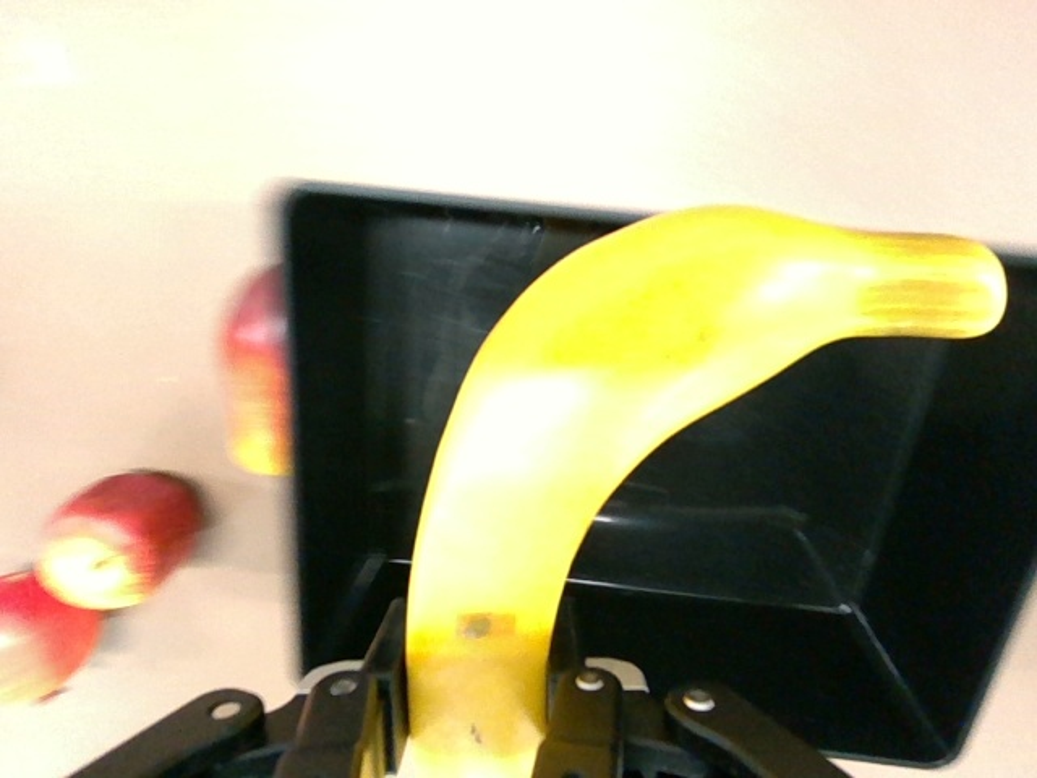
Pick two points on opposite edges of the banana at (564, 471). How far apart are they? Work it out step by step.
Actual size ≈ 10.8 cm
Opposite edges: (408, 603), (853, 230)
Size in pixels = sqrt((853 - 408)^2 + (603 - 230)^2) = 581 px
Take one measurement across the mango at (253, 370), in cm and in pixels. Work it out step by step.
Actual size ≈ 10.3 cm
Opposite edges: (250, 279), (258, 473)
Size in pixels = sqrt((258 - 250)^2 + (473 - 279)^2) = 194 px
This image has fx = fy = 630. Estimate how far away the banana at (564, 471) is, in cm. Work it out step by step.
Distance from the camera = focal length * actual size / size in pixels = 630 * 10.8 / 581 = 11.7 cm
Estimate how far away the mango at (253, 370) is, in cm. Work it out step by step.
Distance from the camera = focal length * actual size / size in pixels = 630 * 10.3 / 194 = 33.4 cm
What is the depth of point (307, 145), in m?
0.31
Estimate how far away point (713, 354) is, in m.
0.11
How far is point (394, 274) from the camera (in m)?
0.33
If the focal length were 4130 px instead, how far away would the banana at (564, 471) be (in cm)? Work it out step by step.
Distance from the camera = focal length * actual size / size in pixels = 4130 * 10.8 / 581 = 76.8 cm
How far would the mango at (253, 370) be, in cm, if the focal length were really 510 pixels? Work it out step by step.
Distance from the camera = focal length * actual size / size in pixels = 510 * 10.3 / 194 = 27.1 cm
